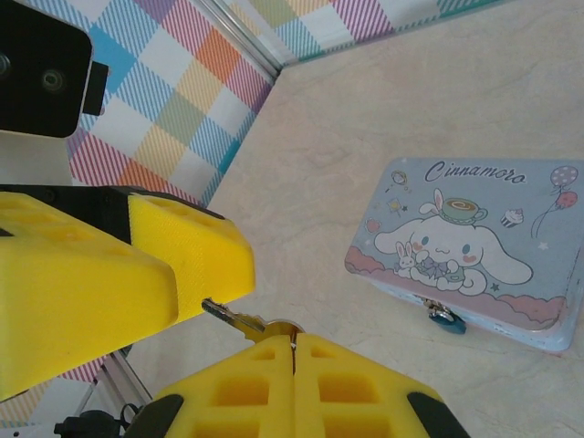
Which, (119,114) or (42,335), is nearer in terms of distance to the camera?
(42,335)

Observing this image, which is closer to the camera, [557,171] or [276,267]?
[557,171]

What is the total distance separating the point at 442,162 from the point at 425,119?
170mm

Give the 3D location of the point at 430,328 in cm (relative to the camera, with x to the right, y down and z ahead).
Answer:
(13.6, 10.3, 34.1)

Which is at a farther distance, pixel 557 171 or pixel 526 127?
pixel 526 127

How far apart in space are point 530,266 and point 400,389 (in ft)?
0.752

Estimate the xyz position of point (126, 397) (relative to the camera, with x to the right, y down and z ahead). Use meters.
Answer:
(-0.282, 0.310, 0.621)

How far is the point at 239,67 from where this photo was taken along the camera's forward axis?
33.67 inches

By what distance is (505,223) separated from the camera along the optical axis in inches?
10.47

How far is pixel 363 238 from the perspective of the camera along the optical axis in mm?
347

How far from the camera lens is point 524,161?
0.913ft

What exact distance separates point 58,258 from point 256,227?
52.9 centimetres

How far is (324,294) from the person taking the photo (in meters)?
0.444

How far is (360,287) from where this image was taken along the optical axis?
1.357 ft

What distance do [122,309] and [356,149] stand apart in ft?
1.605

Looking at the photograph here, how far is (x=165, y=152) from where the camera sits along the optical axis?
76.7cm

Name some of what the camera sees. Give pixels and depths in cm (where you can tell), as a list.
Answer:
- padlock (444,316): 30.3 cm
- pale blue cartoon tin (474,246): 27.4 cm
- key (235,318)

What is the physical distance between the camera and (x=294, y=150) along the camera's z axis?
641mm
